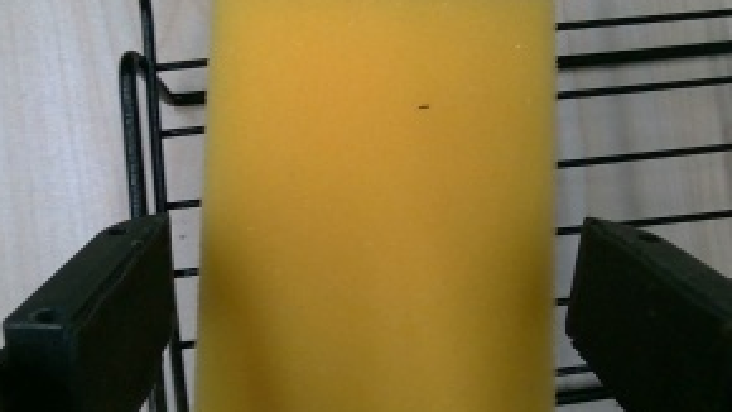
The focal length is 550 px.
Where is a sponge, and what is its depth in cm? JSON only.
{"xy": [377, 155], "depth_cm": 10.6}
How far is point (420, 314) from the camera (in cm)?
10.4
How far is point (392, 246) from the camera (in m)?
0.105
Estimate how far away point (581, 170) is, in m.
0.178
